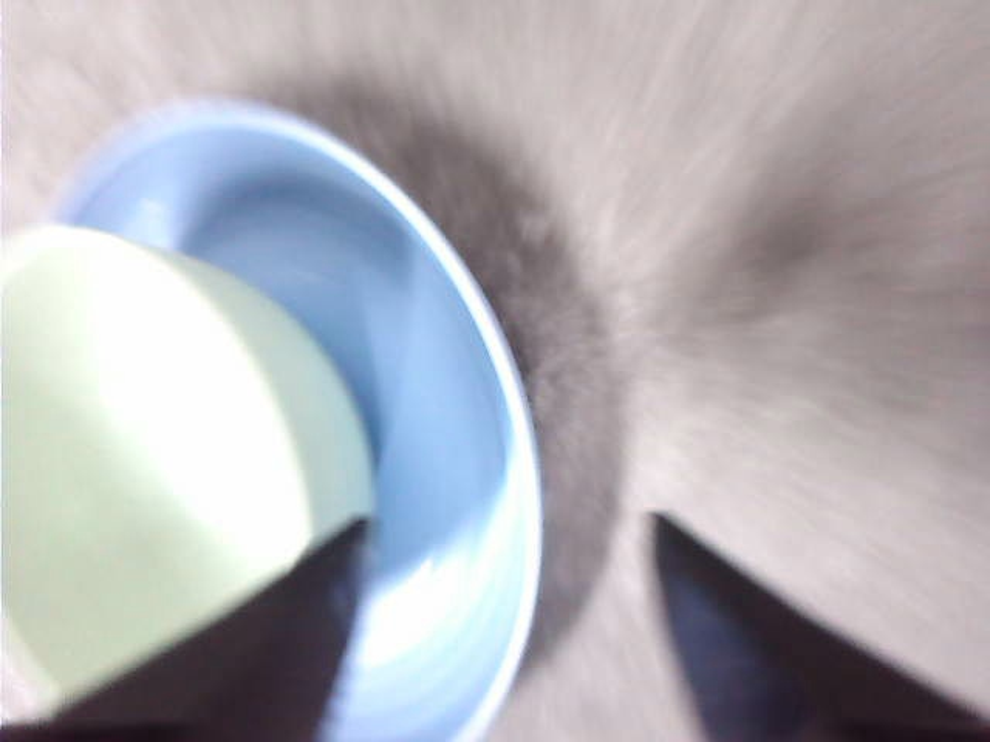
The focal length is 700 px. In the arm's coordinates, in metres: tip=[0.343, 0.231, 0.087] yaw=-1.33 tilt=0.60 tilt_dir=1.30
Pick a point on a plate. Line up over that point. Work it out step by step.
Plate: pixel (441, 402)
Spot straight below the gripper: (625, 473)
Error right in the picture ≈ -0.047 m
Error up in the picture ≈ 0.015 m
Picture right, in the arm's axes = (cos(yaw), sin(yaw)) = (cos(-1.33), sin(-1.33)) = (0.238, -0.971)
Picture up, in the arm's axes = (-sin(yaw), cos(yaw)) = (0.971, 0.238)
Move = error right * picture right + error up * picture up = -0.047 * (0.238, -0.971) + 0.015 * (0.971, 0.238) = (0.003, 0.049) m
Goal = tip + move = (0.343, 0.231) + (0.003, 0.049) = (0.346, 0.280) m
Length of the move = sqrt(0.003^2 + 0.049^2) = 0.049 m
Lined up before moving (within 0.02 m)? 0.049 >= 0.02, so no
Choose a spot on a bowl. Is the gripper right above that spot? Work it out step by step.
Bowl: pixel (157, 449)
Spot straight below the gripper: (625, 473)
Error right in the picture ≈ -0.119 m
Error up in the picture ≈ -0.001 m
Picture right, in the arm's axes = (cos(yaw), sin(yaw)) = (cos(-1.33), sin(-1.33)) = (0.238, -0.971)
Picture up, in the arm's axes = (-sin(yaw), cos(yaw)) = (0.971, 0.238)
Move = error right * picture right + error up * picture up = -0.119 * (0.238, -0.971) + (-0.001) * (0.971, 0.238) = (-0.029, 0.115) m
Goal = tip + move = (0.343, 0.231) + (-0.029, 0.115) = (0.314, 0.346) m
Length of the move = sqrt((-0.029)^2 + 0.115^2) = 0.119 m
Lined up (within 0.02 m)? 0.119 >= 0.02, so no
